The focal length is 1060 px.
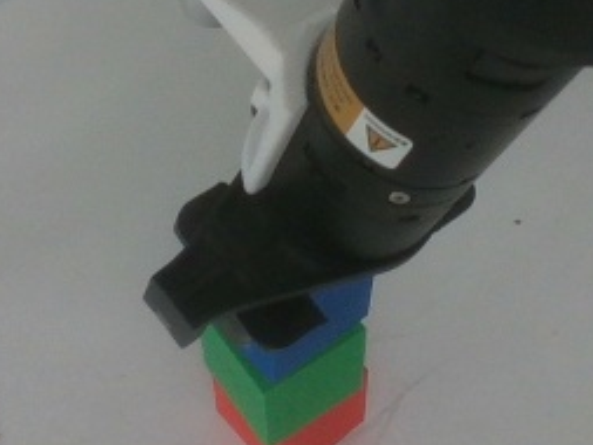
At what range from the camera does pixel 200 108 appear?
0.639 meters

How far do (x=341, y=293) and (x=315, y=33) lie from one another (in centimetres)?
13.5

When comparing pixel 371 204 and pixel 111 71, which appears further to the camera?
pixel 111 71

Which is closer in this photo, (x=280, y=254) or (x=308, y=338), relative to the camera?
(x=280, y=254)

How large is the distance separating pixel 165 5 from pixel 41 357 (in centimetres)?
26.5

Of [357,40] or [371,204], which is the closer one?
[357,40]

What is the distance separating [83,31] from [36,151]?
104 mm

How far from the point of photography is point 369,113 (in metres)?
0.264

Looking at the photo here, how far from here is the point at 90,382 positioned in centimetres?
53.3

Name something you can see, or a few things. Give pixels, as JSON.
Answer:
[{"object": "blue cube", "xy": [343, 303]}]

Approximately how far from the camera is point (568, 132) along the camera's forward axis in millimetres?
608

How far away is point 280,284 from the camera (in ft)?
1.081

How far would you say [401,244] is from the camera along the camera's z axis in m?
0.321

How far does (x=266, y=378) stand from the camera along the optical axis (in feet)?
1.335

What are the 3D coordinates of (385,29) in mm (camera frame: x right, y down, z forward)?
(20, -44, 240)

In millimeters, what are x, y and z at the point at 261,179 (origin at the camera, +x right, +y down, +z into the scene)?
(-11, -13, 322)

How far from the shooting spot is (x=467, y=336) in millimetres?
534

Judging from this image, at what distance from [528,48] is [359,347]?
245 millimetres
